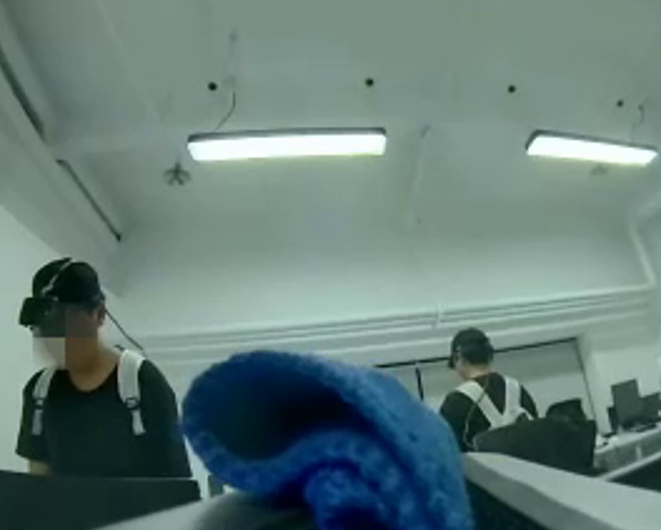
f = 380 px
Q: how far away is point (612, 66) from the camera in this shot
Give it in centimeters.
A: Maybe 213.8 cm.
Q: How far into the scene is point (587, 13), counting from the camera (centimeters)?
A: The depth is 183.9 cm.
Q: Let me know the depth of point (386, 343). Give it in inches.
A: Looks like 127.3 in.
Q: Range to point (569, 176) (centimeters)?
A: The camera is 314.0 cm from point (569, 176).
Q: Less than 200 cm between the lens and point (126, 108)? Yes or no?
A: no
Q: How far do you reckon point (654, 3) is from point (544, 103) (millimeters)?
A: 1111 mm or so.
